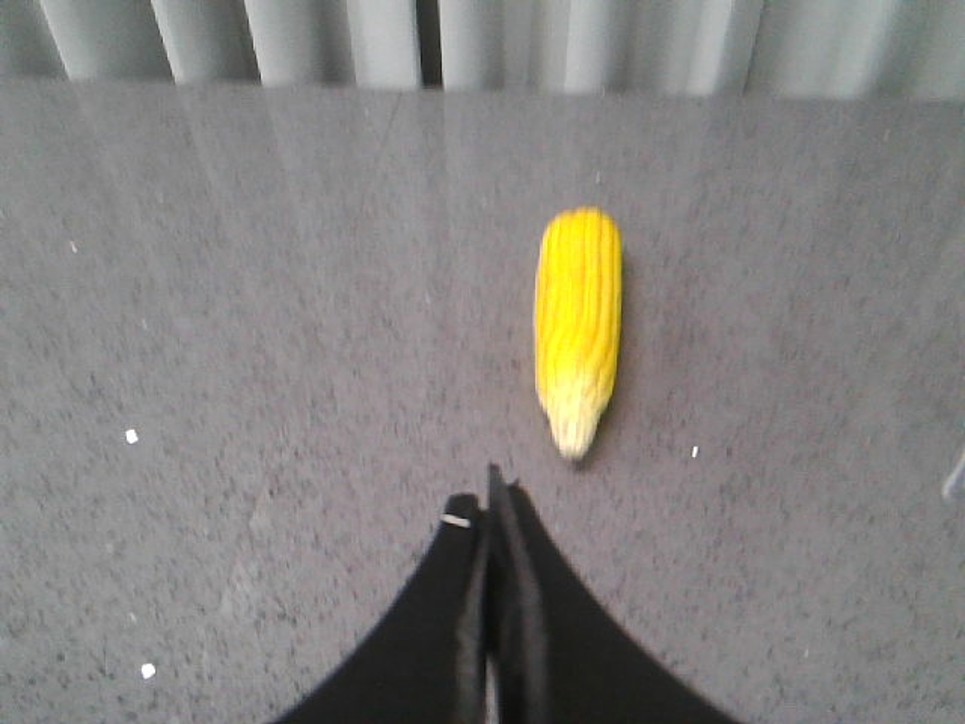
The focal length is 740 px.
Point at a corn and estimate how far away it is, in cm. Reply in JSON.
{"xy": [578, 275], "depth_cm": 41.9}
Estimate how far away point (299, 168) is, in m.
0.58
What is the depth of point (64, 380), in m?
0.42
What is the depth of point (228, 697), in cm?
30.0
